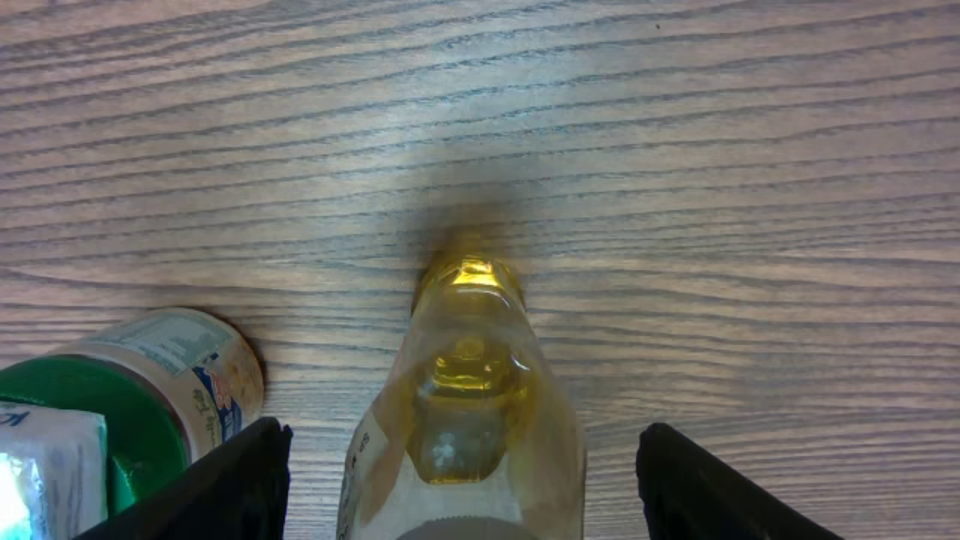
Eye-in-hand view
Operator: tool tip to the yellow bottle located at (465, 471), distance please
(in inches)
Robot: 1.2in
